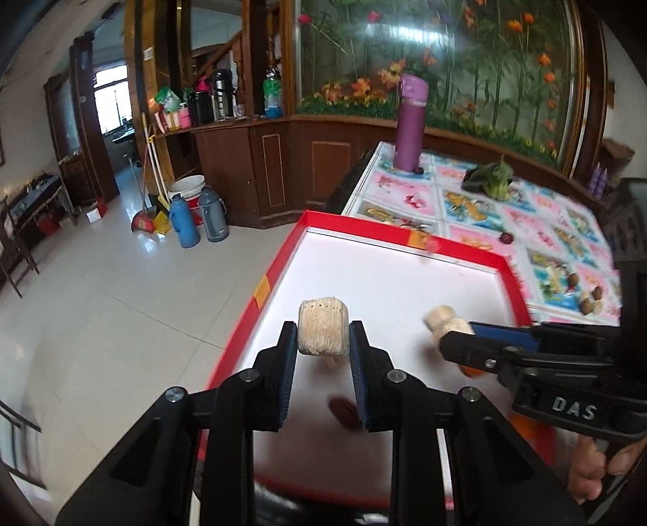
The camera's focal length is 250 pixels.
Between pixel [293, 460] and pixel [442, 90], which is further from where the shot was taken?
pixel [442, 90]
Relative to the camera, is pixel [429, 339] farther off than pixel [318, 63]?
no
How much distance separates the camera from pixel [325, 265] (inches)? No need to be exact. Digits only.
10
